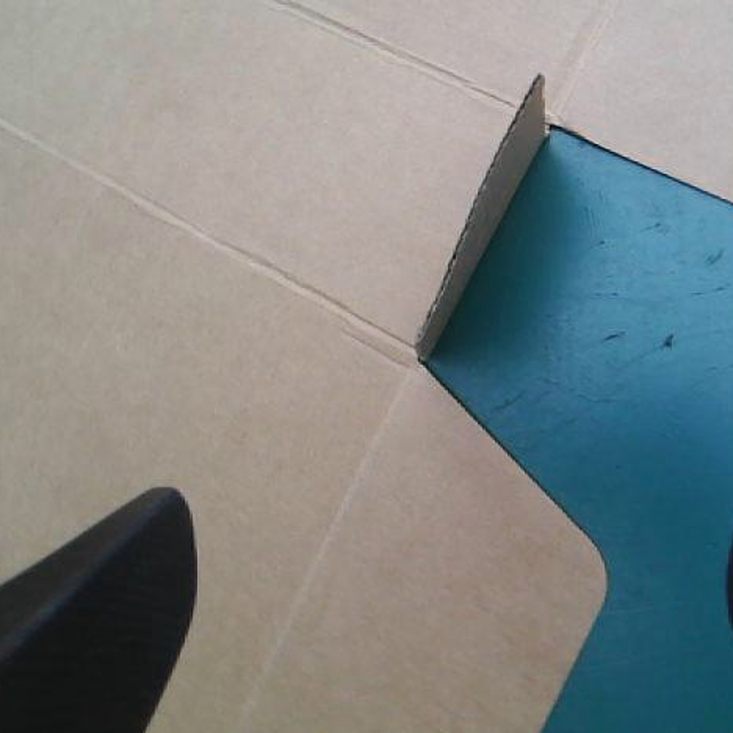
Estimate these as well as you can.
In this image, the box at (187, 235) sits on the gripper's left.
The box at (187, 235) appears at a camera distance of 32.1 cm.
